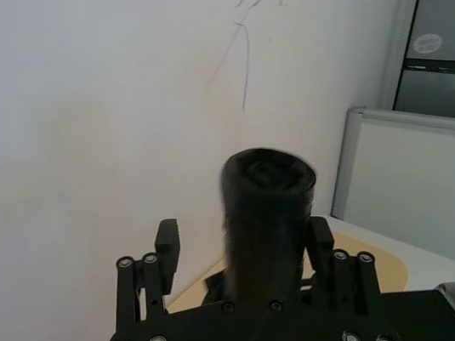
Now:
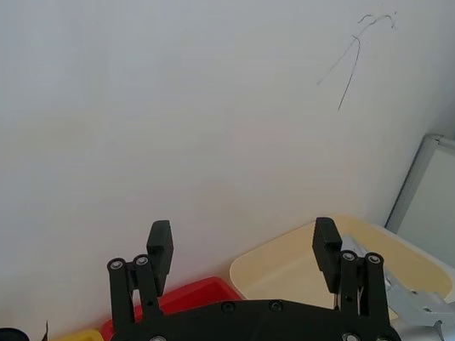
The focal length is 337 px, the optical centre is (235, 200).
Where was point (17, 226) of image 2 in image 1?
out of view
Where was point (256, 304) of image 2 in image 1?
on the gripper
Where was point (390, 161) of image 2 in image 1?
[319, 146]
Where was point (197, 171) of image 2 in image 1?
[74, 235]
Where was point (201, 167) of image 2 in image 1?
[78, 228]
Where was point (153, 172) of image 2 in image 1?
[2, 258]
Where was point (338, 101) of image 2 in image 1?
[239, 101]
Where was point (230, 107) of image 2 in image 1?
[94, 145]
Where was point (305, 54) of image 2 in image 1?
[180, 56]
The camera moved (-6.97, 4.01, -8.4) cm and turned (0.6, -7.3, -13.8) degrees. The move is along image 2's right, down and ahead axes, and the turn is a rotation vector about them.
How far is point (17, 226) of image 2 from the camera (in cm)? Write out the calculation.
Match in image 1: out of view, so can't triangulate
Estimated depth ≈ 31.1 cm
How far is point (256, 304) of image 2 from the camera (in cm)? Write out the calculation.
Match in image 1: it moves with the camera, so can't triangulate
Estimated depth ≈ 11.1 cm
